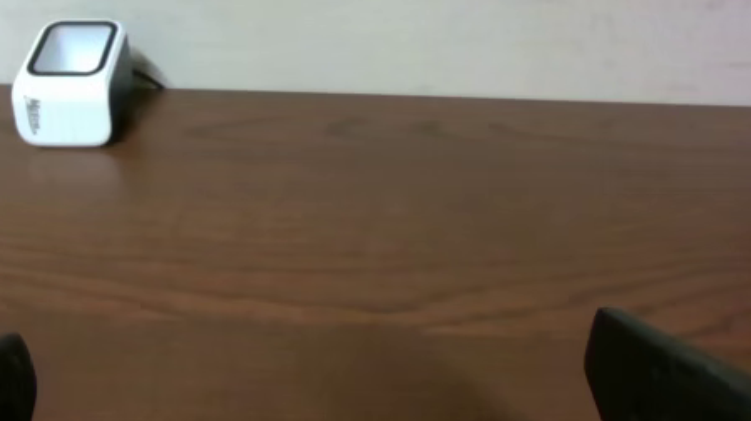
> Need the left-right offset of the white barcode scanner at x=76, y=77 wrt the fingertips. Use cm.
left by 19.7 centimeters
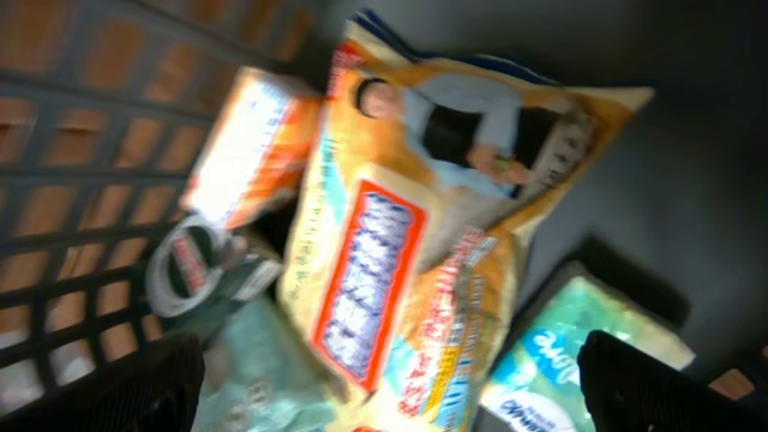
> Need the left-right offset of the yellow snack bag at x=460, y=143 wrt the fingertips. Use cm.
right by 2.7 centimeters
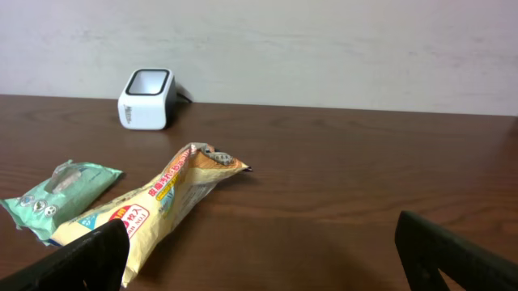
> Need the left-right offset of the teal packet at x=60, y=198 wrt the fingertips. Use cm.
left by 22.1 centimeters
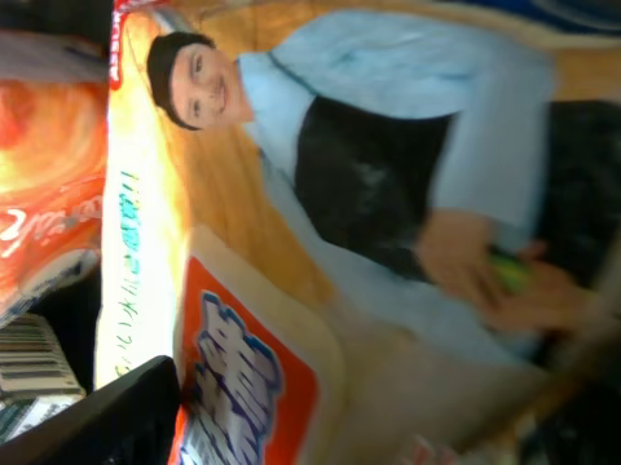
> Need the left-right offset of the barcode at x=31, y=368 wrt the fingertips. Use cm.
left by 8.9 centimeters
